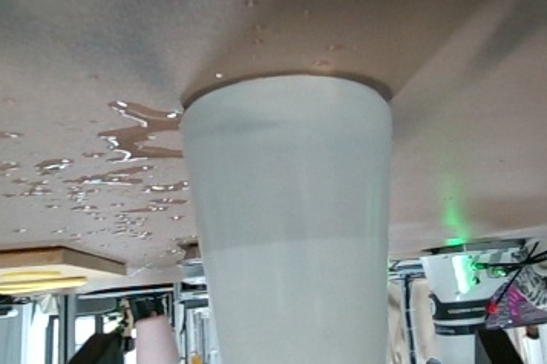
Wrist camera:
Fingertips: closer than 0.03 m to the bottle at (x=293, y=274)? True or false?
true
